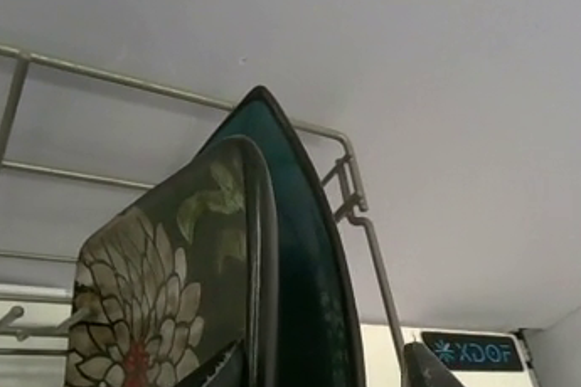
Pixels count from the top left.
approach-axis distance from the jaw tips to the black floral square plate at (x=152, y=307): 0.051 m
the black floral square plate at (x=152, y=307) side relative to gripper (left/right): Left
